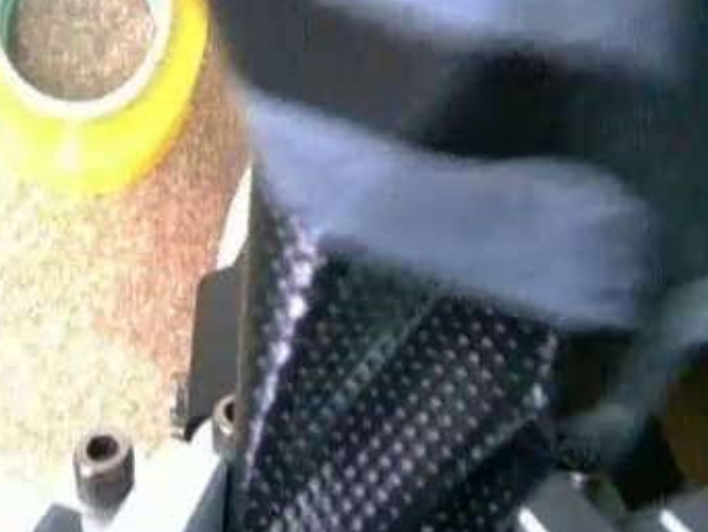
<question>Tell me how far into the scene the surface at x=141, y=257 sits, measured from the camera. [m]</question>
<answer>0.323 m</answer>
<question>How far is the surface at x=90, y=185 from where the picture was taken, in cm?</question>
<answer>30.7 cm</answer>
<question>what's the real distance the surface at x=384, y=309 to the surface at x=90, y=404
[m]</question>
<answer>0.266 m</answer>
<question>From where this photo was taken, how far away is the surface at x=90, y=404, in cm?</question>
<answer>30.5 cm</answer>
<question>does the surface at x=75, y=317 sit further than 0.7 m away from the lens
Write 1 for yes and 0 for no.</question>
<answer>0</answer>
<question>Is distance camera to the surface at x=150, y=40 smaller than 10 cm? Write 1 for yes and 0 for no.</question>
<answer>0</answer>
